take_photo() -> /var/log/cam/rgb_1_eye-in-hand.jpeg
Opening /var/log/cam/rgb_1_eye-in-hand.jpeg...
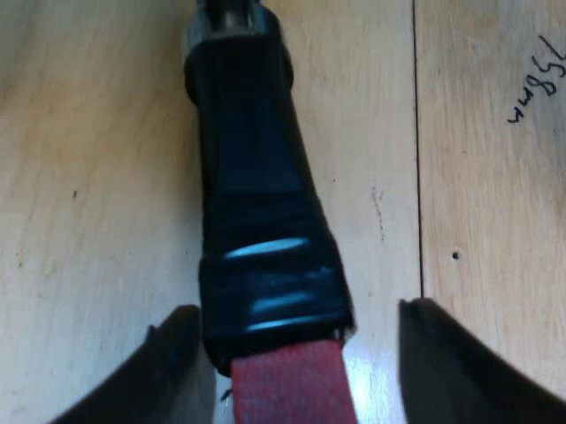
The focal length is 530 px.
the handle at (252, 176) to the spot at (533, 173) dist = 18.5 centimetres
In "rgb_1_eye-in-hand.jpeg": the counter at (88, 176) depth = 28.0 centimetres
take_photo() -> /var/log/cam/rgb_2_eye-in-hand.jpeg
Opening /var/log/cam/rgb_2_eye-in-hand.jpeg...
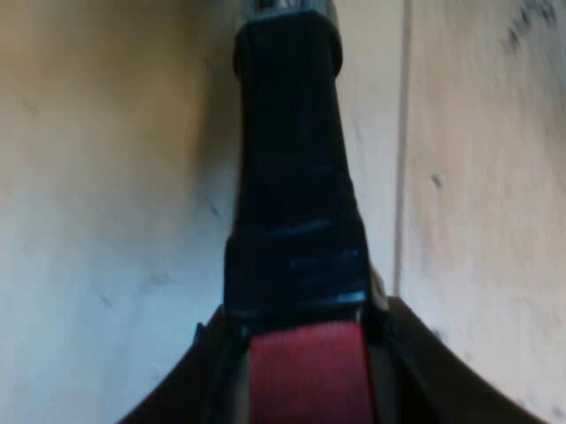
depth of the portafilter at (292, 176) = 11.8 centimetres
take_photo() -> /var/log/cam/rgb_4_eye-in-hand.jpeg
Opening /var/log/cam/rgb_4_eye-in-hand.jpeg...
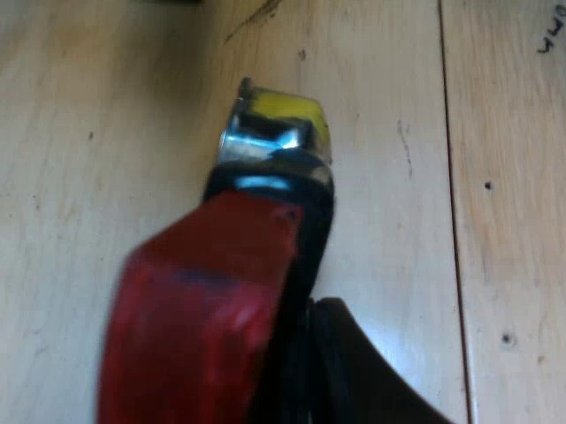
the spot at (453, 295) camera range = 22.7 centimetres
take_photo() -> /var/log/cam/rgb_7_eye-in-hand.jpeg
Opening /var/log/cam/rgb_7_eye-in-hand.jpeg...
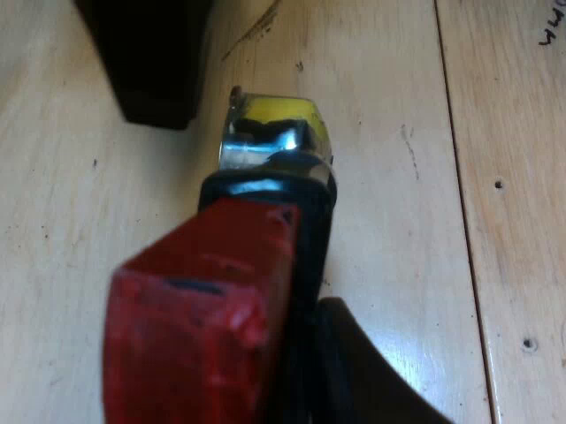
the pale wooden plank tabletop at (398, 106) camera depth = 26.2 centimetres
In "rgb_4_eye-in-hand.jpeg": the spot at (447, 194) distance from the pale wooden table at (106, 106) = 17.4 centimetres
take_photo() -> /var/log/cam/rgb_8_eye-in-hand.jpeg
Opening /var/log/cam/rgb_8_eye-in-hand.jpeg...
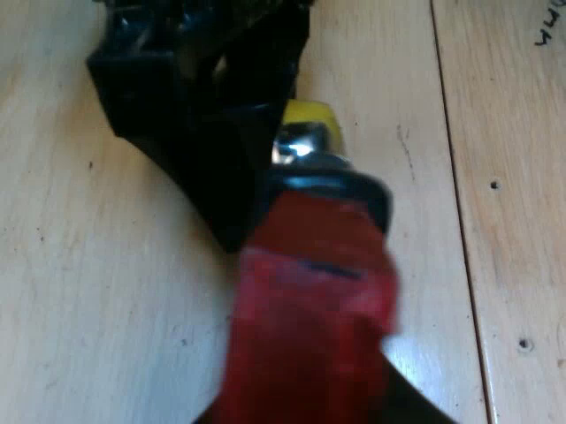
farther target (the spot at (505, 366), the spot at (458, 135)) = The spot at (458, 135)
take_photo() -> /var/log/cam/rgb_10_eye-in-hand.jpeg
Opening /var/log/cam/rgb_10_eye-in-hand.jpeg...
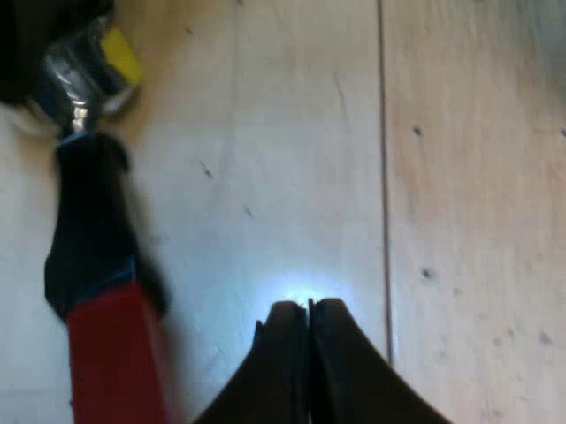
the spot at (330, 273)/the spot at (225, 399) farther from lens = The spot at (330, 273)
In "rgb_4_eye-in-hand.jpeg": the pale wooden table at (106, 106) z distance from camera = 27.5 centimetres
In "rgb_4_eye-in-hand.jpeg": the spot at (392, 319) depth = 22.5 centimetres
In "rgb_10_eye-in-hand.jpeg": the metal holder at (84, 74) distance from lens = 22.9 centimetres
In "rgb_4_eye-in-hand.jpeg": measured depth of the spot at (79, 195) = 25.5 centimetres
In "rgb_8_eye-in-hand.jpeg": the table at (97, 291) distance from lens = 24.0 centimetres
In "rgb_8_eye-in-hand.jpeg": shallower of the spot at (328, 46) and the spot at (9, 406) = The spot at (9, 406)
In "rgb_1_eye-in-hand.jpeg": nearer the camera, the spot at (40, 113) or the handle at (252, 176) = The handle at (252, 176)
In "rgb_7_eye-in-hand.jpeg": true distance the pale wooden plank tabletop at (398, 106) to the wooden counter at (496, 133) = 4.7 centimetres
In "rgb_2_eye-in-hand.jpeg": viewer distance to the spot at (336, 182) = 11.6 centimetres
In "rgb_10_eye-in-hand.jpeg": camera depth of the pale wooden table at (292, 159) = 24.8 centimetres
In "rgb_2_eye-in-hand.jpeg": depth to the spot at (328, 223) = 11.1 centimetres
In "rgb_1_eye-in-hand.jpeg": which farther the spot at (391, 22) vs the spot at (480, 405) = The spot at (391, 22)
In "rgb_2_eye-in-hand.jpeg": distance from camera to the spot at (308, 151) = 12.1 centimetres
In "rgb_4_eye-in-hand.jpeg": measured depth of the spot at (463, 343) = 21.9 centimetres
